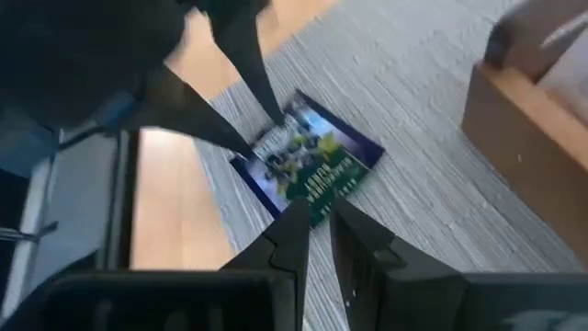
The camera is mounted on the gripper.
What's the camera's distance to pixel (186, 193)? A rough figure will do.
~21 centimeters
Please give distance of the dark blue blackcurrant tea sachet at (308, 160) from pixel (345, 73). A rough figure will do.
~6 centimeters
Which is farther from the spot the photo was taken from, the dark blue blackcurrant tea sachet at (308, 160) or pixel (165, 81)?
the dark blue blackcurrant tea sachet at (308, 160)
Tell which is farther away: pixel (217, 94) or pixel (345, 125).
pixel (217, 94)
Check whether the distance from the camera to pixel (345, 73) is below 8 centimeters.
no
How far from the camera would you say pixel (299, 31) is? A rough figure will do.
~22 centimeters
